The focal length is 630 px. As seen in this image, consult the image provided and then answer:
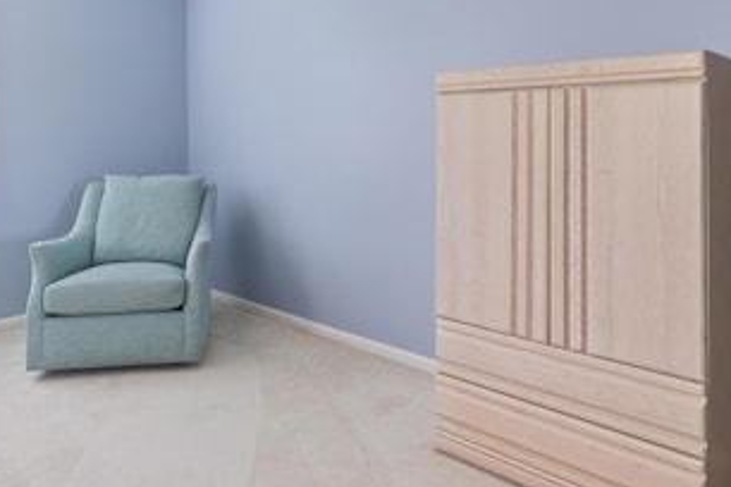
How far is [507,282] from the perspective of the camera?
2.28m

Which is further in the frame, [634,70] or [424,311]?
[424,311]

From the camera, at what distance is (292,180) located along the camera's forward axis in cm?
393

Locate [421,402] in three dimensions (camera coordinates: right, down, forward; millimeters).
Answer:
(261, 688, 2981)

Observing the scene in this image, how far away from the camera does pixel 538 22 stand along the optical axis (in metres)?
2.63

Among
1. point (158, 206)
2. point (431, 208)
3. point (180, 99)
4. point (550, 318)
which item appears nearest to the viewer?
point (550, 318)

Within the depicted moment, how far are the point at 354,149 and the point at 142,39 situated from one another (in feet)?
6.36

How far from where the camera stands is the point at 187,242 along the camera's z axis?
3.82 m

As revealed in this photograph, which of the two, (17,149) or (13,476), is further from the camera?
(17,149)

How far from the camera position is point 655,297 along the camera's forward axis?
1898 mm

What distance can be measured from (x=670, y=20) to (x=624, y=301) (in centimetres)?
112

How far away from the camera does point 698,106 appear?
1.72 metres

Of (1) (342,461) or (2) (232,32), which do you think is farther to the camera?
(2) (232,32)

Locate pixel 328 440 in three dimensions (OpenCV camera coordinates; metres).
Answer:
(-0.14, 0.75, 2.64)

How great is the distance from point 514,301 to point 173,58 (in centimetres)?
334

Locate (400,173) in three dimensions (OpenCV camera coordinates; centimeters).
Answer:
(19, -39, 330)

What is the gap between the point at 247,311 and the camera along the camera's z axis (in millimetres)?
4379

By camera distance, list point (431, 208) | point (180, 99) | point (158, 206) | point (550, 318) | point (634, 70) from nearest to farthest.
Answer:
point (634, 70) → point (550, 318) → point (431, 208) → point (158, 206) → point (180, 99)

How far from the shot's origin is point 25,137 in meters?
3.93

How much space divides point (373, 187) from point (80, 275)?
1.59 meters

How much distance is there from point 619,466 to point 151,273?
2.39 metres

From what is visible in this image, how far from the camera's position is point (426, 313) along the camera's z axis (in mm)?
3275

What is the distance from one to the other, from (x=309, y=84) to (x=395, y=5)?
0.79m
